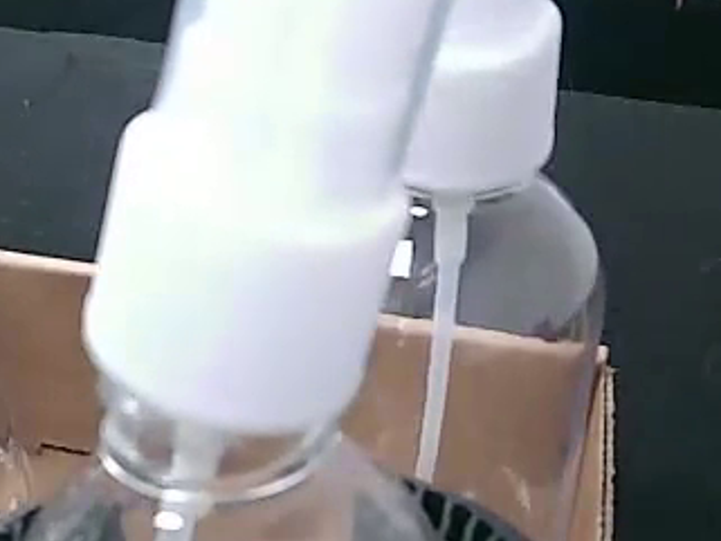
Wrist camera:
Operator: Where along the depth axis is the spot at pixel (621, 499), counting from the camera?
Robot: 215 mm.
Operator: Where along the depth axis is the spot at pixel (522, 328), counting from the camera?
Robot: 131 mm.
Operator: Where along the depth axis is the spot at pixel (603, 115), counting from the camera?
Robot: 344 mm.
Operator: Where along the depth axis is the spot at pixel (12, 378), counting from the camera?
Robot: 197 mm.
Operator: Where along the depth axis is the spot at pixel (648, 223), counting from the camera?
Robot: 294 mm.
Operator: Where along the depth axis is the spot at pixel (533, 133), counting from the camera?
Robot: 121 mm.
